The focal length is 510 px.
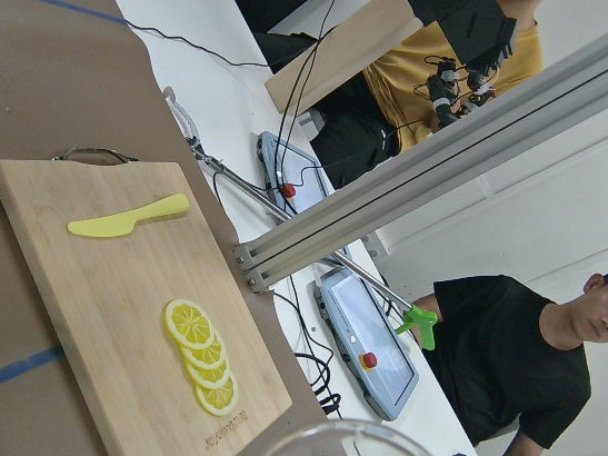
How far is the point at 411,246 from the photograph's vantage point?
8.338ft

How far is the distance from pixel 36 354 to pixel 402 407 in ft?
2.587

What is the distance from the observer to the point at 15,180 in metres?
0.440

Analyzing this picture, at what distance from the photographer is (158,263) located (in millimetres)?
534

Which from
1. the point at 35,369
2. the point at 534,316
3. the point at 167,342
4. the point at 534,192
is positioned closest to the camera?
the point at 35,369

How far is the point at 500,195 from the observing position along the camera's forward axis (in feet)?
7.672

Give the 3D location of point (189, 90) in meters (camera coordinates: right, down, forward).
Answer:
(-0.223, -0.267, 0.996)

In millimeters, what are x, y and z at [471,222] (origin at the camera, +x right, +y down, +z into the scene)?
(780, -23, 2408)

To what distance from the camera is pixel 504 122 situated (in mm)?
519

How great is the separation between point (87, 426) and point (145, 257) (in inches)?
6.80

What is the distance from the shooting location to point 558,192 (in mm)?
2242

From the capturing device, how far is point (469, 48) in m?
1.105

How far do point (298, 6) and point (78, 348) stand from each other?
7.595ft

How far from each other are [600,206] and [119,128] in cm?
215.1

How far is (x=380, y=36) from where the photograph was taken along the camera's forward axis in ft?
3.890

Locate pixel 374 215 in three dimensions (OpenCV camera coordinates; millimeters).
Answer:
(79, -14, 586)

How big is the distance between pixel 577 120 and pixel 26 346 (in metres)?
0.528

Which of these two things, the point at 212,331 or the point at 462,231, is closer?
the point at 212,331

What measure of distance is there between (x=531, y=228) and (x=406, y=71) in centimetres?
112.0

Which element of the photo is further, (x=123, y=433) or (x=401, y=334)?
(x=401, y=334)

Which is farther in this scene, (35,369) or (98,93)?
(98,93)

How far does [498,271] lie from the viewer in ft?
7.840

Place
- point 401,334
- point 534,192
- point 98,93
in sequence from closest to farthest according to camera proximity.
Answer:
1. point 98,93
2. point 401,334
3. point 534,192
